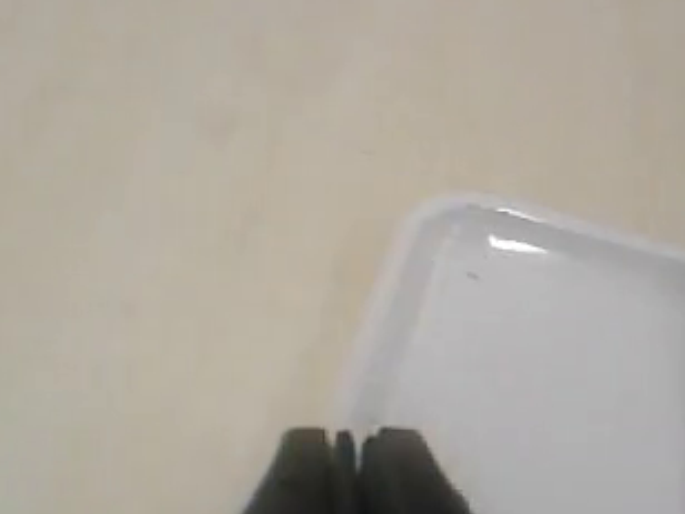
the tray at <552, 363> or the point at <383, 101> farther away = the point at <383, 101>
the tray at <552, 363> ↔ the point at <243, 285> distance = 0.095 m
the point at <81, 74>–the point at <192, 285> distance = 0.110 m
